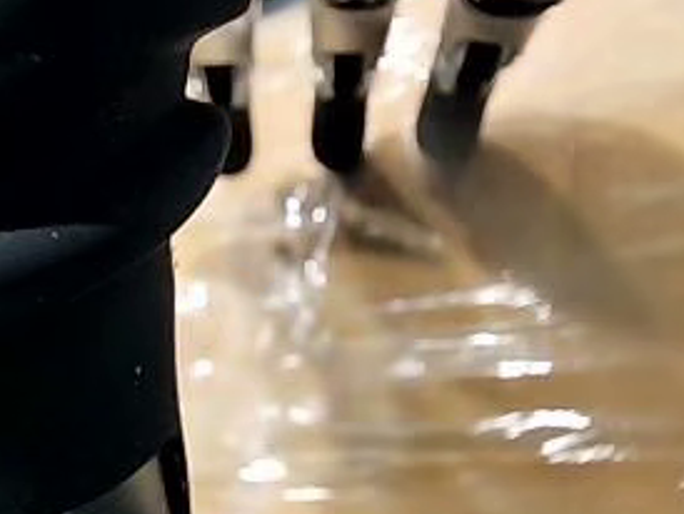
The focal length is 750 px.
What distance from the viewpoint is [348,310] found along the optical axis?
14.1cm

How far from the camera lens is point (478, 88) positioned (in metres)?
0.151

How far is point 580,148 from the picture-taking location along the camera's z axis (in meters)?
0.155

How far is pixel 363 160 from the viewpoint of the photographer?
0.162m

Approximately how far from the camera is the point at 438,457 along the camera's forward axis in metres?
0.122

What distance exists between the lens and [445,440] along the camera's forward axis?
4.86 inches
